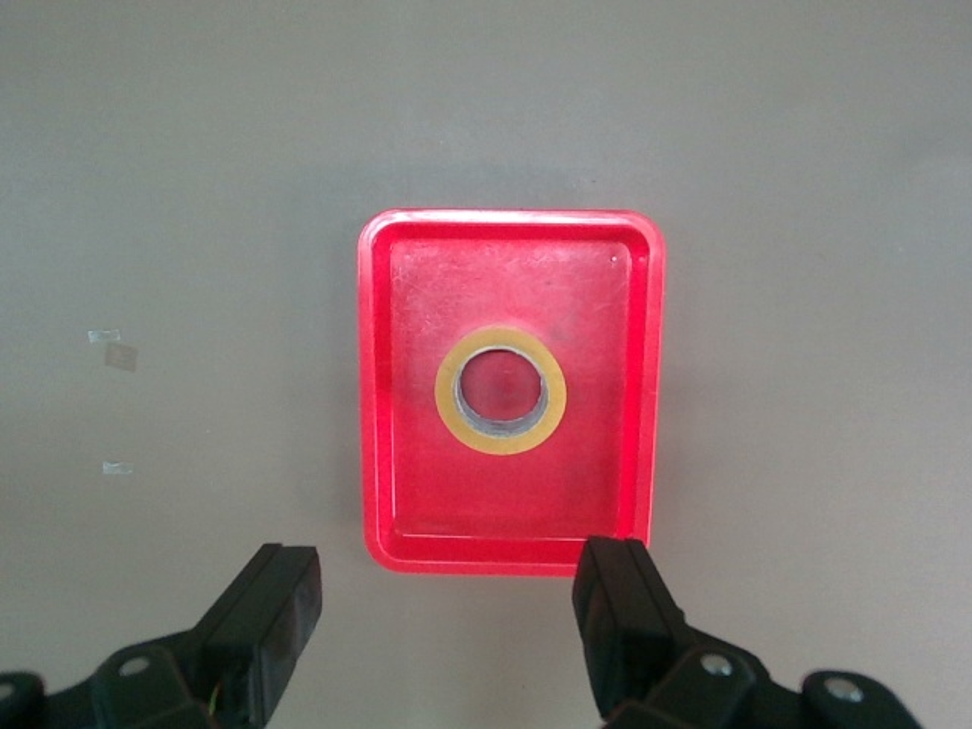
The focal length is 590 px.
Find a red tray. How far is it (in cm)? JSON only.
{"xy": [511, 322], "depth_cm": 54.3}
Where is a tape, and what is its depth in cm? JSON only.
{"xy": [491, 436], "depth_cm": 51.1}
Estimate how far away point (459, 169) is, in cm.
52.3
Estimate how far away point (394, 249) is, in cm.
53.4
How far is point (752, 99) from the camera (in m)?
0.506
